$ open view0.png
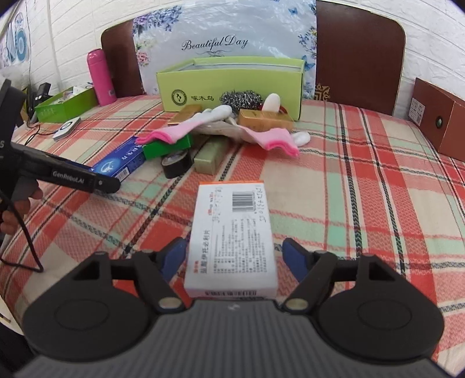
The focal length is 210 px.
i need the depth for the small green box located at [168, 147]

247 mm

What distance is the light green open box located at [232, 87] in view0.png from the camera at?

340 mm

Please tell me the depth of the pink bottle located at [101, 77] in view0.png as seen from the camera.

512 mm

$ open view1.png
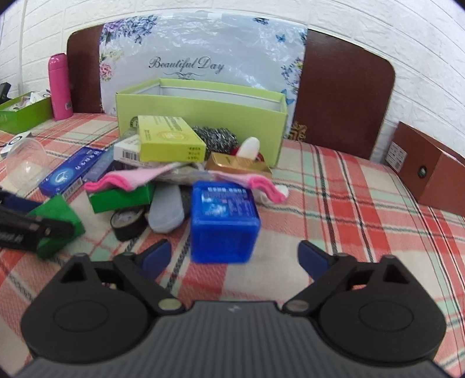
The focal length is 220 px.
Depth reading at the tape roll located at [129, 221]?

184 mm

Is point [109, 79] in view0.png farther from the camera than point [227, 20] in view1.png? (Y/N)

Y

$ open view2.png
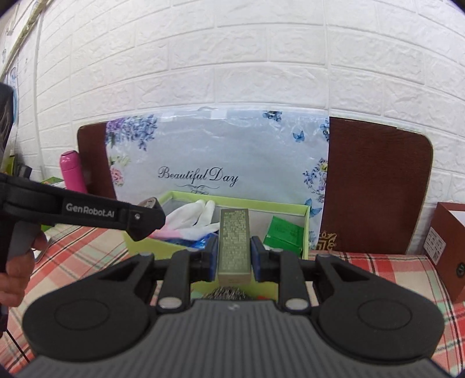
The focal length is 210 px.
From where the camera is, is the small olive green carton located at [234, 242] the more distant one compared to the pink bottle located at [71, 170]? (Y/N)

N

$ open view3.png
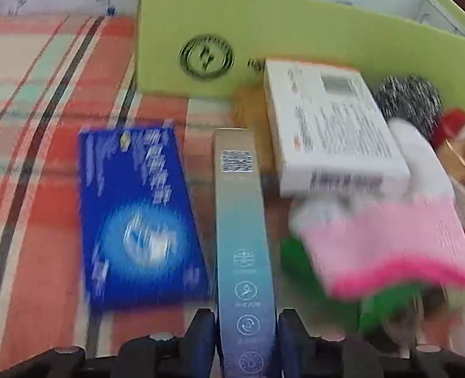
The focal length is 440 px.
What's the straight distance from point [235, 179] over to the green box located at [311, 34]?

140 mm

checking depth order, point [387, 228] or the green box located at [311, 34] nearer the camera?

Point [387, 228]

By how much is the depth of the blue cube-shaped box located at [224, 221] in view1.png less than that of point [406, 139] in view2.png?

112 mm

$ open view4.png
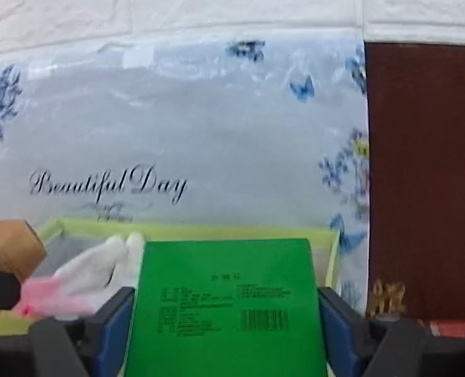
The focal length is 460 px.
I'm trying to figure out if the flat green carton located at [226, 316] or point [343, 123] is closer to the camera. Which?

The flat green carton located at [226, 316]

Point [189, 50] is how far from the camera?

367 mm

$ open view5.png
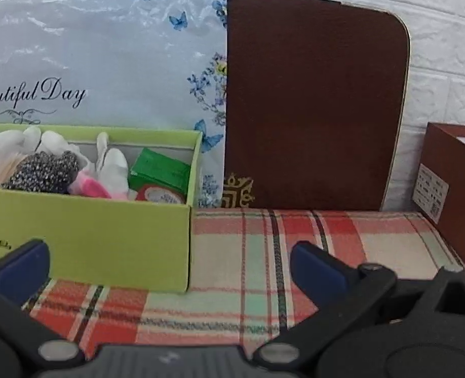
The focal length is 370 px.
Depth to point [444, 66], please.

408 mm

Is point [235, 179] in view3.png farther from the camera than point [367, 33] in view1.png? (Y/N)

N

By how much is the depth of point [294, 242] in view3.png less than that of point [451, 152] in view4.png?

135 mm

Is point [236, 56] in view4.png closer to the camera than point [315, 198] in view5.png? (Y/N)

Y

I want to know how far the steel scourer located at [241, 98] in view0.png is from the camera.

309 mm

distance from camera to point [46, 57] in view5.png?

356 mm

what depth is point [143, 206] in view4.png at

420 mm

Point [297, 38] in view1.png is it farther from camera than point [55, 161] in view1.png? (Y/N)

Y

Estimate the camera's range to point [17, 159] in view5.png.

332 mm

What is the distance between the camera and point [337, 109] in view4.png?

350 mm

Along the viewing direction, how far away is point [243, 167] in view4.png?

383 mm

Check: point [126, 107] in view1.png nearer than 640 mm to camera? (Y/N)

Y

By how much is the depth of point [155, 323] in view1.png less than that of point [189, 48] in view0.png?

405 mm

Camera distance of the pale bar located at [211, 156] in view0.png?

248 mm

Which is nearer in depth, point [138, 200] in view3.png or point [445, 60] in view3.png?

Point [138, 200] in view3.png

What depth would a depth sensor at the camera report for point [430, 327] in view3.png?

203 mm

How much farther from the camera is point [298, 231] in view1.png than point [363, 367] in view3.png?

147 mm

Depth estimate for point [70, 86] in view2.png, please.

467 mm

